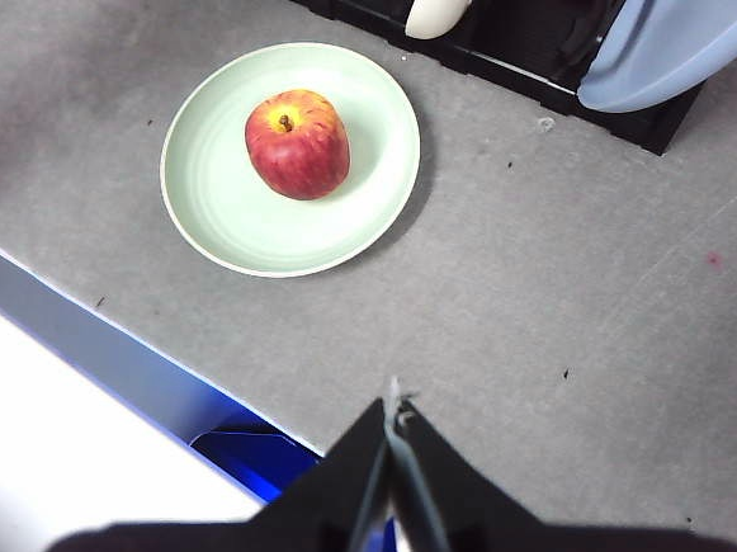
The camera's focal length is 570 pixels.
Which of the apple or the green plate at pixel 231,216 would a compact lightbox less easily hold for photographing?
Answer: the green plate
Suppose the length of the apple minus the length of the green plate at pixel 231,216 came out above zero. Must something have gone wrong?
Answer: yes
